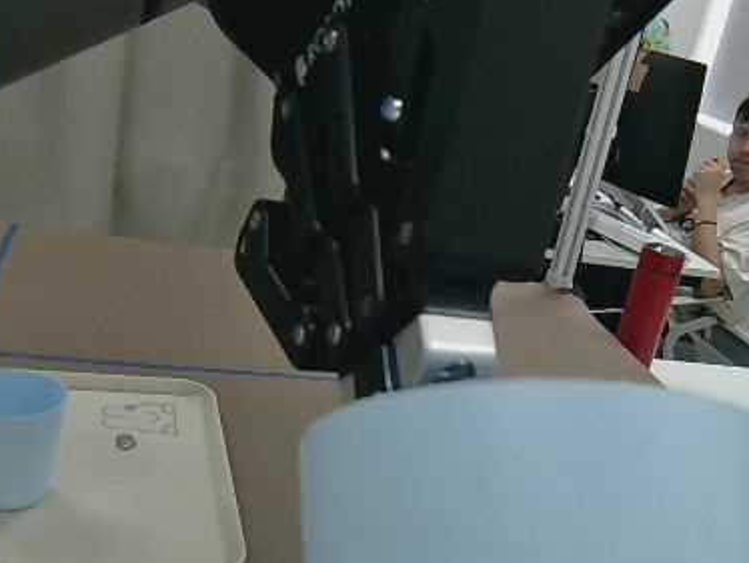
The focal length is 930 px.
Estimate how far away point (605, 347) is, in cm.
127.4
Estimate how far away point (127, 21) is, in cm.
32.3
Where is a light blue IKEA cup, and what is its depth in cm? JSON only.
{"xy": [5, 409], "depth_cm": 69.5}
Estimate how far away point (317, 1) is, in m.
0.22
